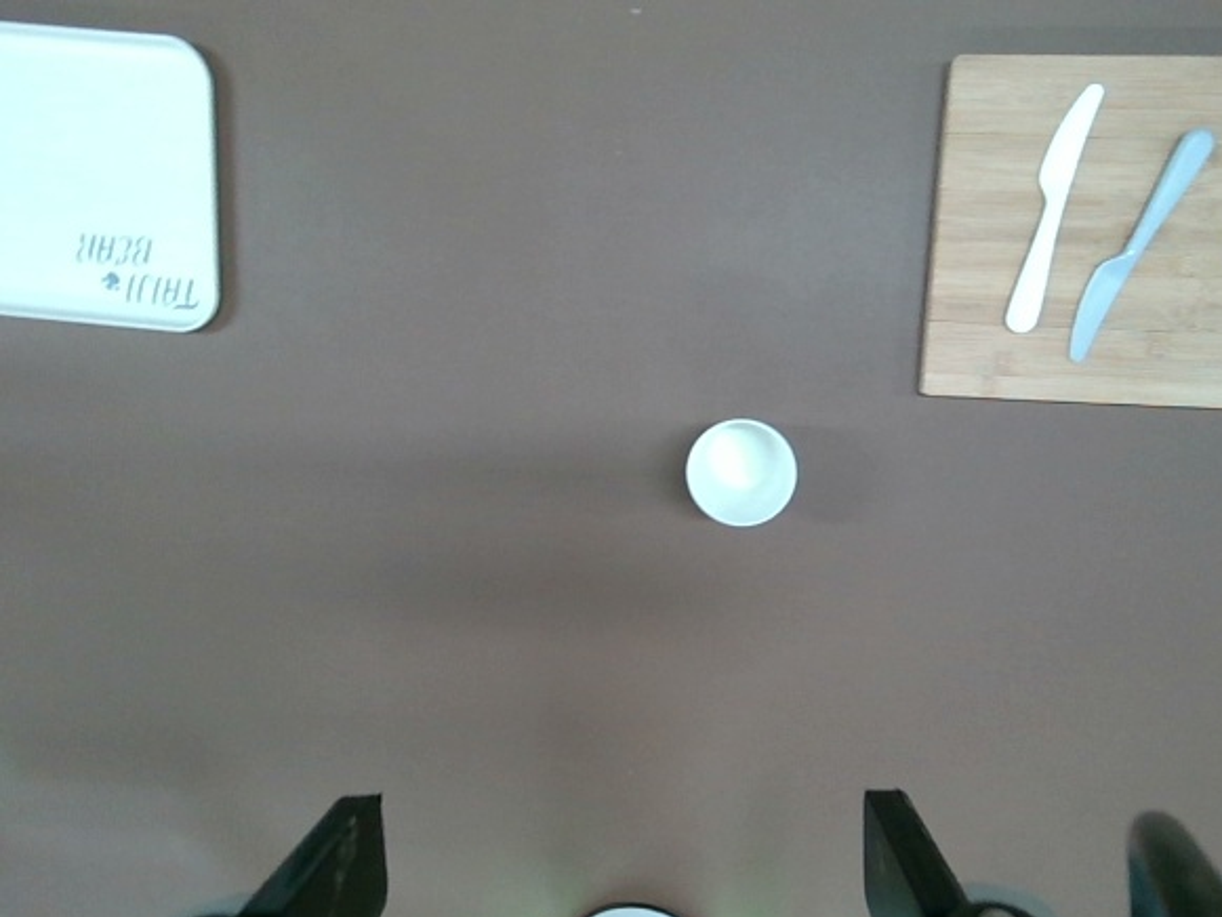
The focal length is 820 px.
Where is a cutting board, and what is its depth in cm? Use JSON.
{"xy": [1189, 337], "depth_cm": 59.5}
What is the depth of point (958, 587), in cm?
66.1
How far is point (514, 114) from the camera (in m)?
0.615
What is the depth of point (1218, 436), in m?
0.617
